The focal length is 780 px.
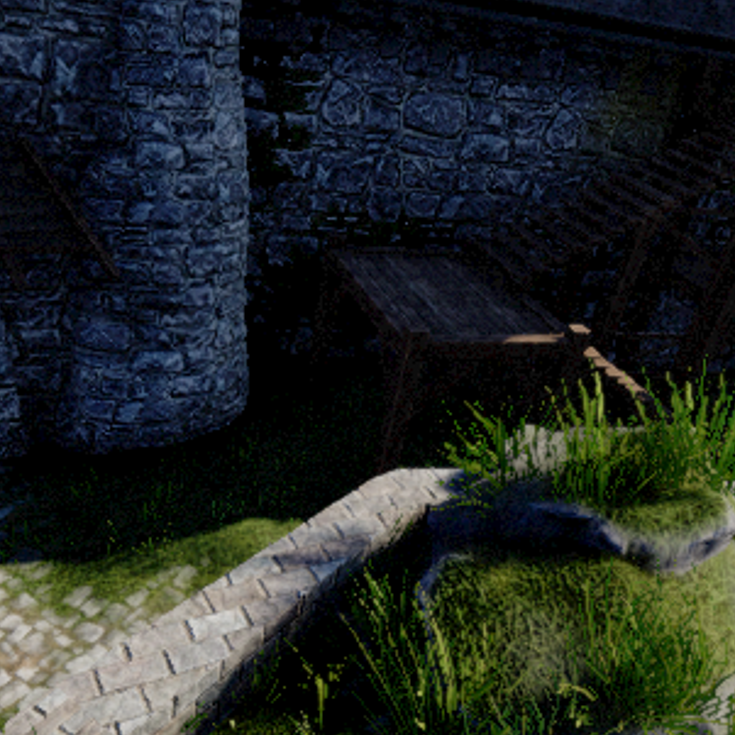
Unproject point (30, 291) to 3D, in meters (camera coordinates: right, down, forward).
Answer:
(-5.36, -1.12, 12.52)

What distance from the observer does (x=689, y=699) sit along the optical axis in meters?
3.81

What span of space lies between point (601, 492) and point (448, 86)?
42.0 feet

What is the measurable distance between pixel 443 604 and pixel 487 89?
45.3ft

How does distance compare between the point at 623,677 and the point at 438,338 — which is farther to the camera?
the point at 438,338

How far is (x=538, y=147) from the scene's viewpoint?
684 inches

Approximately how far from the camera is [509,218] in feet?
59.0

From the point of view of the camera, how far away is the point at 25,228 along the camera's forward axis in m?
11.3

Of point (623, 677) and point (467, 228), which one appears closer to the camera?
point (623, 677)

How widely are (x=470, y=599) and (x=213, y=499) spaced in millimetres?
8597

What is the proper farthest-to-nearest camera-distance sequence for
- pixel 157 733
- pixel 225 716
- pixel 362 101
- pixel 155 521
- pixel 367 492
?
pixel 362 101
pixel 155 521
pixel 367 492
pixel 225 716
pixel 157 733

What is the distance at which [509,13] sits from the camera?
50.6 feet

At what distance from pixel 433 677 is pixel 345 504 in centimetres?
208

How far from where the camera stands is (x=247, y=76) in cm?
1466

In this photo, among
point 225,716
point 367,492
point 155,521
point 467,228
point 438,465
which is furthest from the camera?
point 467,228

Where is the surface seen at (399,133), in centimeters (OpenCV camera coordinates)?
(61, -450, 1615)

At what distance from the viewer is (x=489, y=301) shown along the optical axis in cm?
1417

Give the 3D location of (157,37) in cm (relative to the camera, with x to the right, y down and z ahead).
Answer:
(-297, -454, 1161)

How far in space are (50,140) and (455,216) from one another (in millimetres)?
8676

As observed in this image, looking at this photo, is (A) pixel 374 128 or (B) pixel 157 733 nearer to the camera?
(B) pixel 157 733

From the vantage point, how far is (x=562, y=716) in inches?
154

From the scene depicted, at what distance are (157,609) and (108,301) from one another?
5.11 m

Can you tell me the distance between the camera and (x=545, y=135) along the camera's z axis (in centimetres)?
1730
